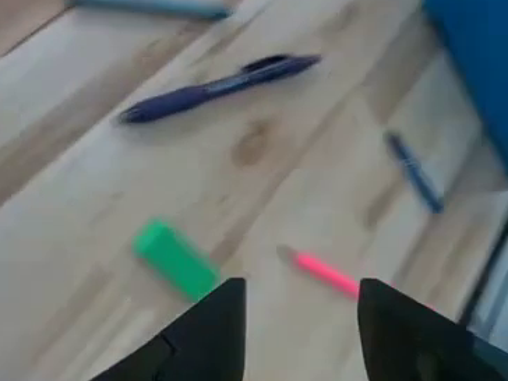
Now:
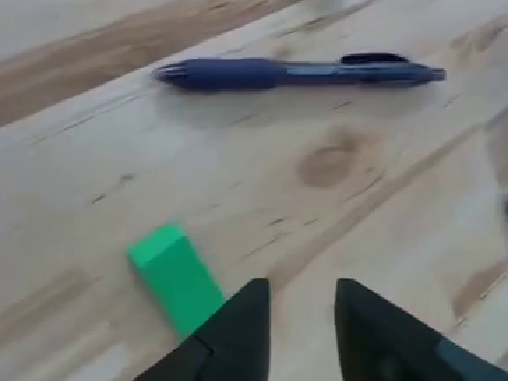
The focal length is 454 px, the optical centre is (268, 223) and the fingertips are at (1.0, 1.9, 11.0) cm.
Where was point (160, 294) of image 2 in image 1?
[160, 269]
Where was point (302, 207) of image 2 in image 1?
[239, 183]
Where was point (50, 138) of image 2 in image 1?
[58, 183]
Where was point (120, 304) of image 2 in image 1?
[136, 282]
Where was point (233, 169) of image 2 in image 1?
[187, 170]
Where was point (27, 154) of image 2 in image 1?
[45, 199]
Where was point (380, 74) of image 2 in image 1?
[274, 73]
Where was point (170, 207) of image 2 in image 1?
[152, 207]
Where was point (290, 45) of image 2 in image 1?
[203, 69]
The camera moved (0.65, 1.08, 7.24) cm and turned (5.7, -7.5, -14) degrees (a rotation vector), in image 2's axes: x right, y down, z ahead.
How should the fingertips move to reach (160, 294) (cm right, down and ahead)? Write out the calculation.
Same point in image 1: (160, 269)
Lens distortion: small
Without the rotation = (160, 269) rotated by (-5.7, 7.5, 14) degrees = (207, 293)
Shift in x = 207 - 160 = 47 px
Pixels from centre = 207 - 268 = -61 px
Depth = (focal length * move right - pixels from centre * move ahead) / shift = (454 * 0.65 - (-61) * 7.24) / 47 = (295.1 - (-441.64)) / 47 = 736.74 / 47 = 15.7 cm
Right of the camera = (x - centre x) * depth / focal length = (160 - 268) * 15.7 / 454 = -3.7 cm
Down from the camera = (y - centre y) * depth / focal length = (294 - 223) * 15.7 / 454 = 2.5 cm
From the fingertips = (right, down, depth) - fingertips = (-3.7, 2.5, 15.7) - (1.0, 1.9, 11.0) = (-4.7, 0.6, 4.7) cm
If I closed now, would that point be between the fingertips? no
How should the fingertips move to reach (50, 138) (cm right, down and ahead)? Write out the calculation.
Same point in image 1: (58, 183)
Lens distortion: small
Without the rotation = (58, 183) rotated by (-5.7, 7.5, 14) degrees = (137, 189)
Shift in x = 137 - 50 = 87 px
Pixels from centre = 137 - 268 = -131 px
Depth = (focal length * move right - pixels from centre * move ahead) / shift = (454 * 0.65 - (-131) * 7.24) / 87 = (295.1 - (-948.44)) / 87 = 1243.54 / 87 = 14.3 cm
Right of the camera = (x - centre x) * depth / focal length = (50 - 268) * 14.3 / 454 = -6.9 cm
Down from the camera = (y - centre y) * depth / focal length = (138 - 223) * 14.3 / 454 = -2.7 cm
From the fingertips = (right, down, depth) - fingertips = (-6.9, -2.7, 14.3) - (1.0, 1.9, 11.0) = (-7.9, -4.6, 3.3) cm
If I closed now, would that point be between the fingertips? no
